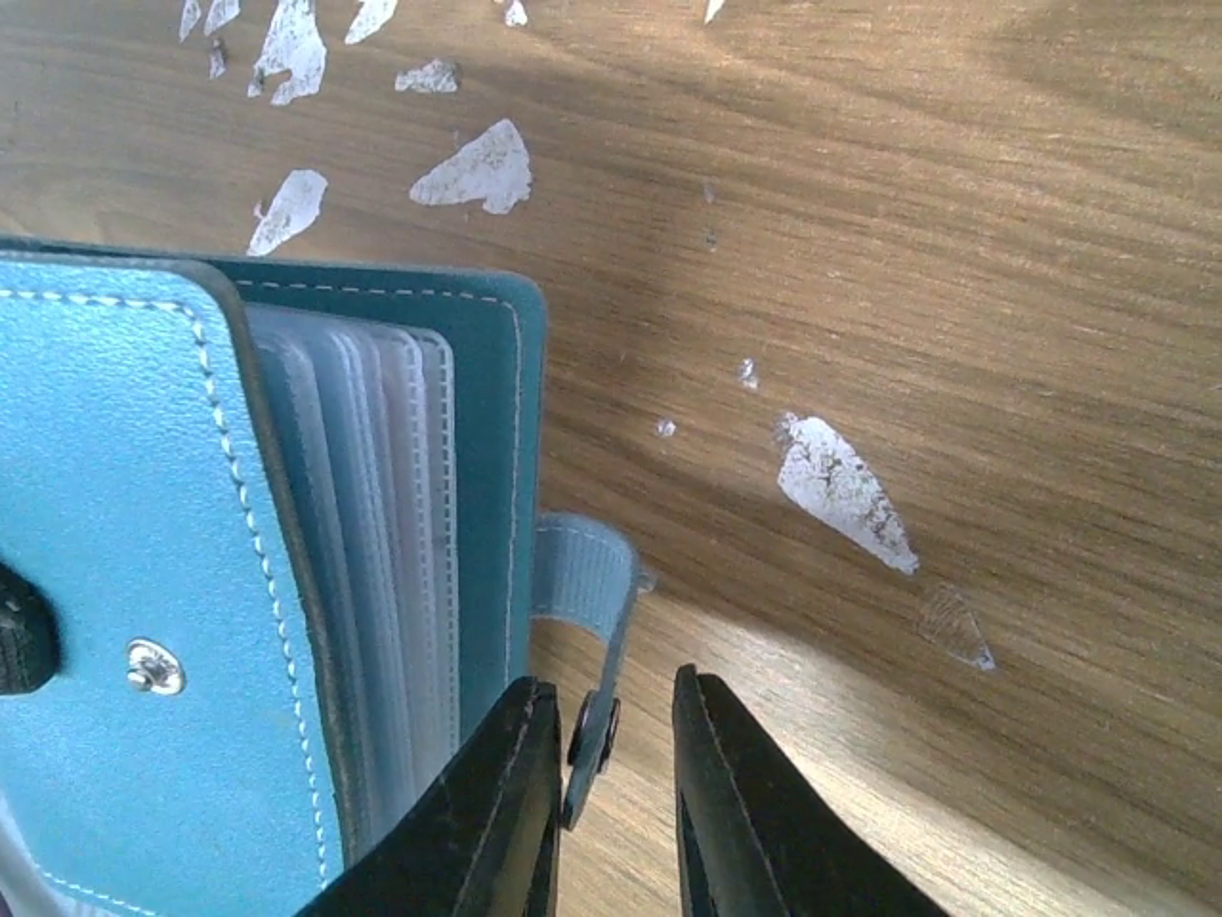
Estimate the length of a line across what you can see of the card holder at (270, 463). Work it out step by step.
Real span: about 8.4 cm
Edges: (20, 578), (634, 578)
Span in the image = 634 - 20 = 614 px
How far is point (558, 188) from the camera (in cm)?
14.3
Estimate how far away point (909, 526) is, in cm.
11.2
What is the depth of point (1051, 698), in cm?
10.3
